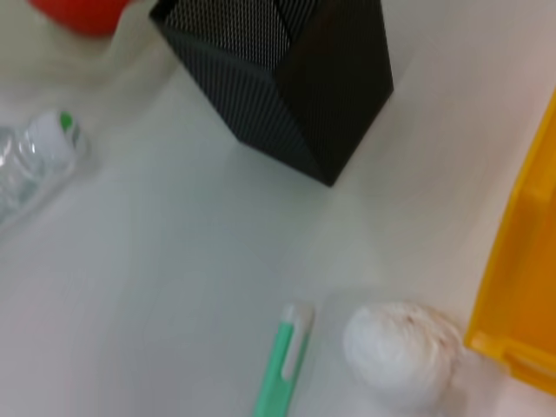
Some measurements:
Q: Can you see the green stick? Reply YES or NO.
A: YES
Q: what is distance between the surface at (347, 332) and the surface at (274, 150)
I need it in millimeters.
A: around 105 millimeters
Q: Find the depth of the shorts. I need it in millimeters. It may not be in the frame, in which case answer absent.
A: absent
Q: Locate the pen holder and estimate the distance from the camera (millimeters). It may not be in the frame, in which case answer absent.
A: (287, 79), 212 millimeters
Q: Give the depth of the surface at (326, 62) relative to the camera. I need it in millimeters.
A: around 229 millimeters
